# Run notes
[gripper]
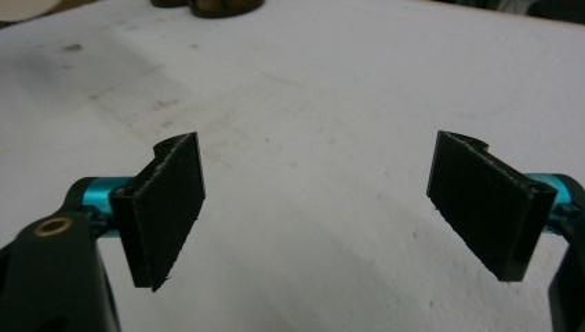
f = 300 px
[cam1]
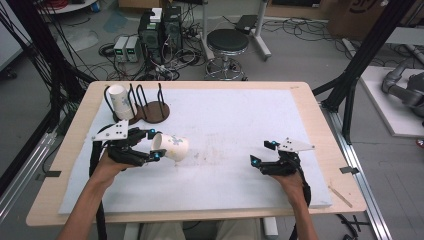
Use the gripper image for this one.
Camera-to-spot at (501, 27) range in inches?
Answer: about 12.0 in
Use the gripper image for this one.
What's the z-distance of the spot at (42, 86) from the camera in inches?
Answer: about 11.5 in
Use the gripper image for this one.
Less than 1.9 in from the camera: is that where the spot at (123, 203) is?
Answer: no
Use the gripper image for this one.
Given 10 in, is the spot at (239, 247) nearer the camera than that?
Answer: yes
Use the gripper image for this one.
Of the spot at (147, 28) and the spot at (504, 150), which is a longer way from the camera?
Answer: the spot at (147, 28)
